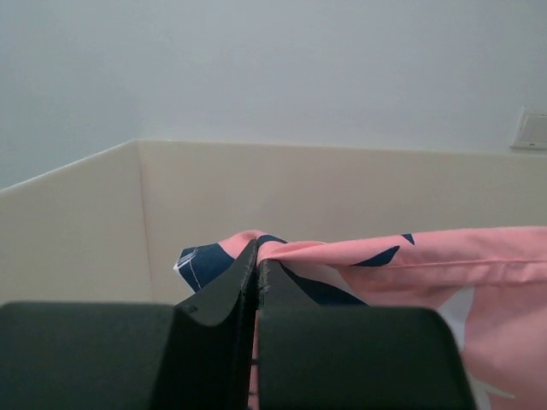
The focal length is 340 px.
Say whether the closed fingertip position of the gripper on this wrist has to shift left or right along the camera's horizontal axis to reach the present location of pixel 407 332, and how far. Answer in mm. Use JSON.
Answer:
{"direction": "right", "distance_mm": 19}

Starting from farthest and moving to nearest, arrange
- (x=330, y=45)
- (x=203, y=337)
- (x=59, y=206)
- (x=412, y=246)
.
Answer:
(x=330, y=45) → (x=59, y=206) → (x=412, y=246) → (x=203, y=337)

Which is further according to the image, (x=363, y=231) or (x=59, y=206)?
(x=363, y=231)

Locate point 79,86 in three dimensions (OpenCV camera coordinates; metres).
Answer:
(-0.422, -0.265, 0.724)

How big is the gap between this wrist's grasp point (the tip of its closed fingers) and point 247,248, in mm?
19

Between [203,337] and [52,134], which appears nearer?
[203,337]

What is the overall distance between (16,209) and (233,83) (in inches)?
18.32

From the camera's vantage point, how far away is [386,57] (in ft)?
2.207

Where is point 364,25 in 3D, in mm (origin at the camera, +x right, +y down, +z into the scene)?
(178, -358, 651)

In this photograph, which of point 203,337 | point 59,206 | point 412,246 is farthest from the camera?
point 59,206

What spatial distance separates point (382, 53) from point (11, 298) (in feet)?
2.372

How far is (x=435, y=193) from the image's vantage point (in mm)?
729

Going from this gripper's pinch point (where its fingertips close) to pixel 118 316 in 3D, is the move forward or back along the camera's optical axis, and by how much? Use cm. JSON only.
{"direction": "back", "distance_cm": 11.6}

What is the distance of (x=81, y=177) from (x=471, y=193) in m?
0.756

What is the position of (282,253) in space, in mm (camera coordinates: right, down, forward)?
(3, 17, 123)

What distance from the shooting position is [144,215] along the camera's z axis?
29.79 inches

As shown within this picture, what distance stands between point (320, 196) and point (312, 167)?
6.6cm

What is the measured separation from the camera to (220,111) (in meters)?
0.720

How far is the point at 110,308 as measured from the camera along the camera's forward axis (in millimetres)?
34

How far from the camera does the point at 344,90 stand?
2.280 feet

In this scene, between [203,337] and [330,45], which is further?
[330,45]

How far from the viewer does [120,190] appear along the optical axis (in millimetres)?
633

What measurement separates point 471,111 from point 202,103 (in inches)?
22.55

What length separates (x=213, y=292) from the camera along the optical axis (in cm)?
8.8

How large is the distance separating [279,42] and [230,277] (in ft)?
2.184

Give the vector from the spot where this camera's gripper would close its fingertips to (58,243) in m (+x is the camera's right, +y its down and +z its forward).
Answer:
(-0.287, 0.032, 0.304)

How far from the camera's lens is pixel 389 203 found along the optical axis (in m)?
0.740
